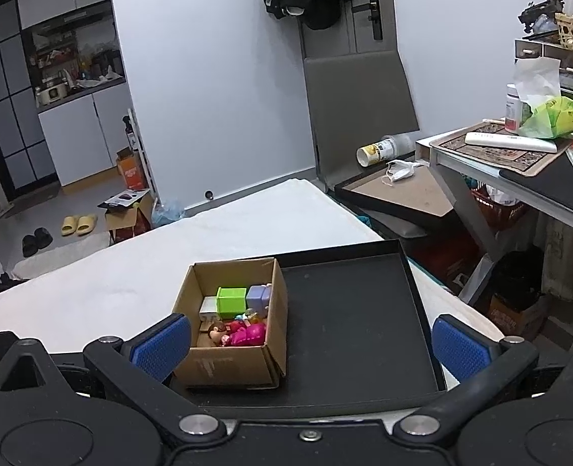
[request] Hey, which is nearer the camera, the surface at 238,159 or the surface at 57,296?
[reply] surface at 57,296
[request] Which is closest to the camera between the surface at 492,184 and the surface at 304,282?
[reply] surface at 492,184
[request] Determine whether the surface at 276,129 is positioned at a distance of less than 300 cm from the camera.
[reply] yep
[request] how much further is the surface at 298,238 than the surface at 198,312 from the cam
Measure in cm. Number only.
[reply] 21.5
[request] Not the pixel distance, the real one: how far is the surface at 57,296 from the surface at 298,238? Measure in cm. Number only.
[reply] 61.9
